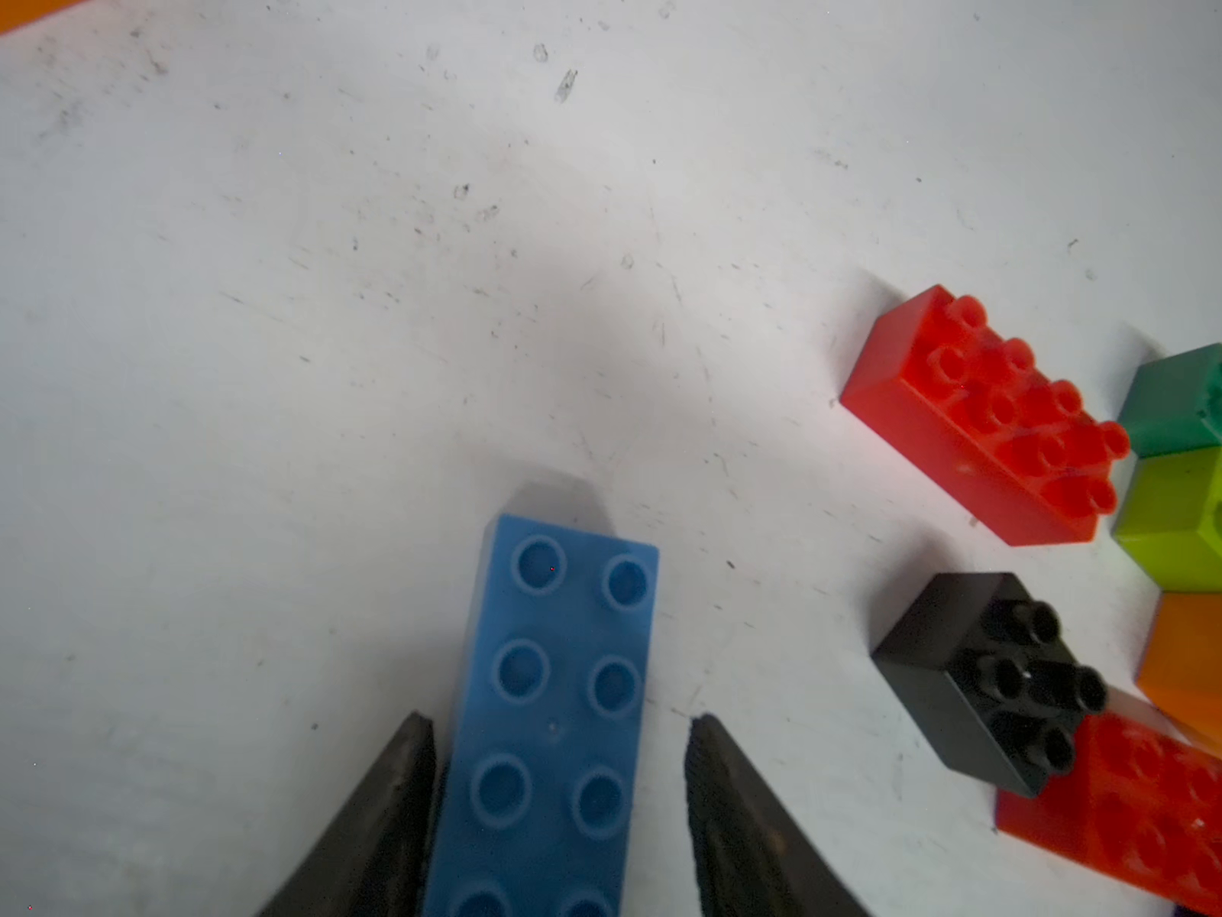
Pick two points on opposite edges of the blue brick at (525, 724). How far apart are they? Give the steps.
Real size ≈ 3.0 cm
Edges: (457, 714), (638, 741)
Apparent size = √((638 - 457)² + (741 - 714)²) = 183 px
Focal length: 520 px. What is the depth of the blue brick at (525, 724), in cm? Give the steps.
Depth = focal length × real size / apparent size = 520 × 3.0 / 183 = 8.5 cm
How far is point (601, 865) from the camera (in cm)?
7.8
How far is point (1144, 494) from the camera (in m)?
0.15
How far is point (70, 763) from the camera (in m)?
0.09
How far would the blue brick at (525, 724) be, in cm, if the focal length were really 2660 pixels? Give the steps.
Depth = focal length × real size / apparent size = 2660 × 3.0 / 183 = 43.6 cm
